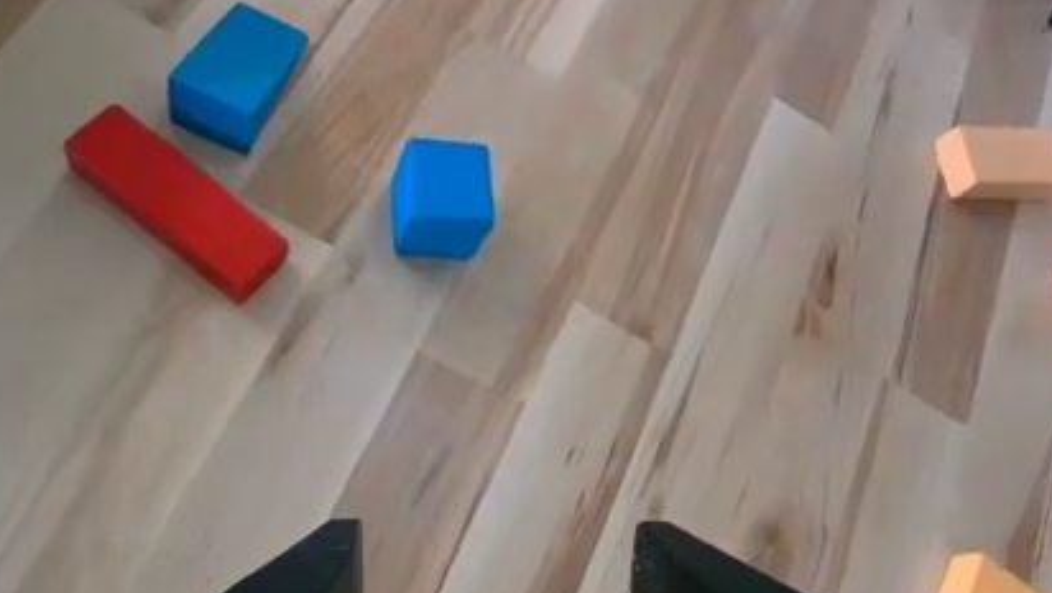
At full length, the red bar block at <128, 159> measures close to 0.077 m.
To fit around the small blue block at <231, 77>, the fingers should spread 0.032 m.
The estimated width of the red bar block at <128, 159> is 0.027 m.
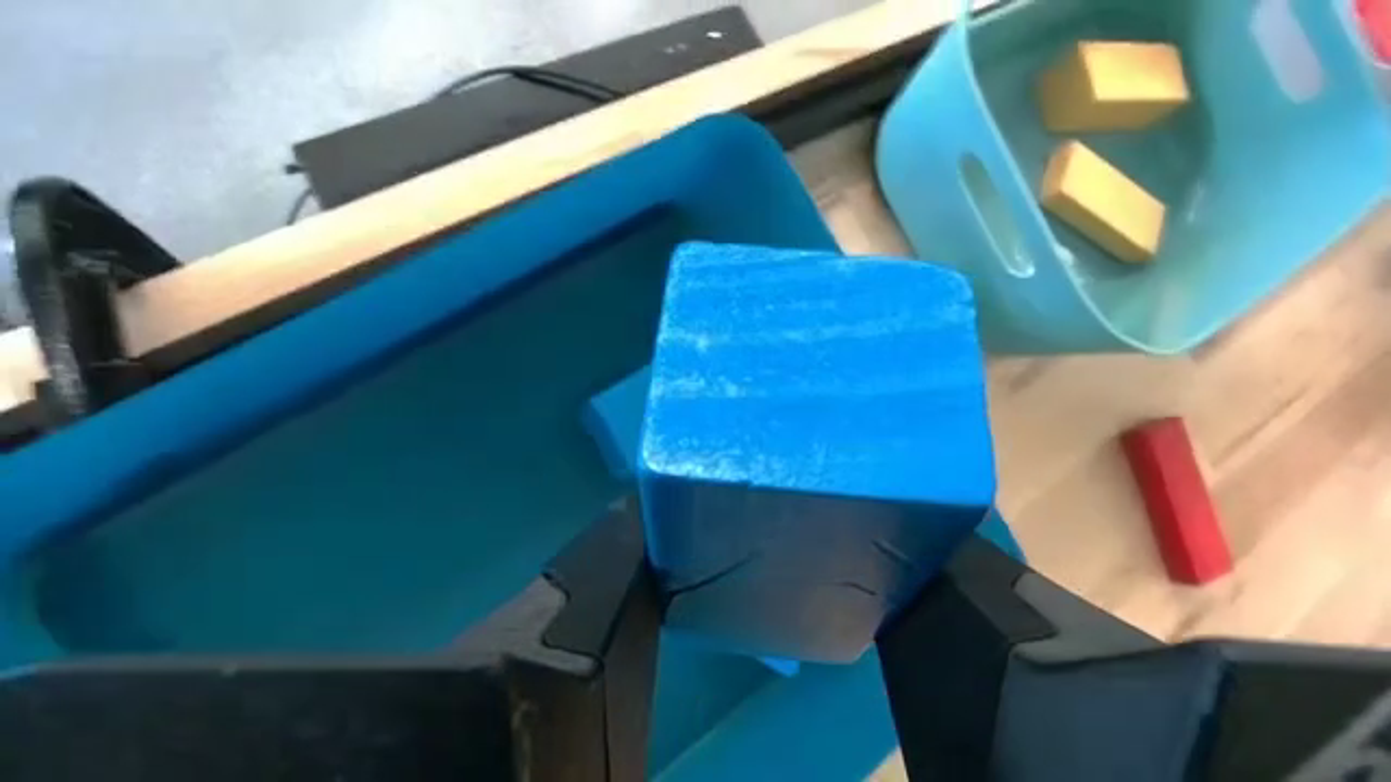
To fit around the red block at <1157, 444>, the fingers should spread 0.027 m.
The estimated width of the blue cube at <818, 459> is 0.032 m.
